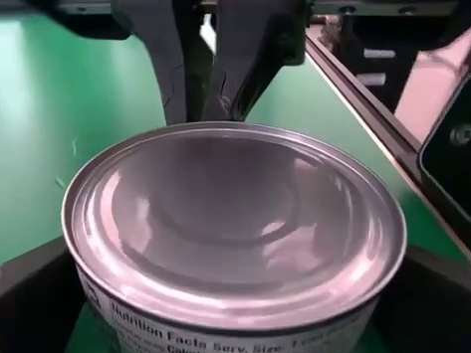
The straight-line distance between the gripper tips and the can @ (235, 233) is 3.7cm.
